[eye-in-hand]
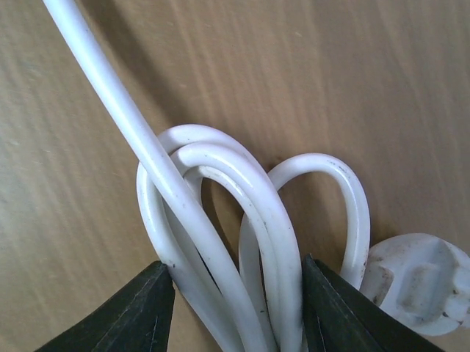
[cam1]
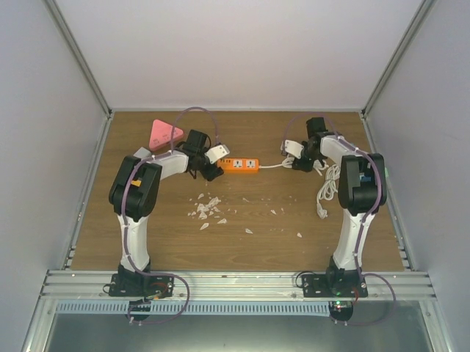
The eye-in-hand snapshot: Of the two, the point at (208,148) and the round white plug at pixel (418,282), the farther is the round white plug at pixel (418,282).
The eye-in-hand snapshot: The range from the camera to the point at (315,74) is 0.105 m.
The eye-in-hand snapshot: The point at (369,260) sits 0.111 m from the camera.
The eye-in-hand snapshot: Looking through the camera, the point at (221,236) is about 0.106 m away.
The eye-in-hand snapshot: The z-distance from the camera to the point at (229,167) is 0.083 m.
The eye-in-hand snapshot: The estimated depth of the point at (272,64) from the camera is 0.101 m.
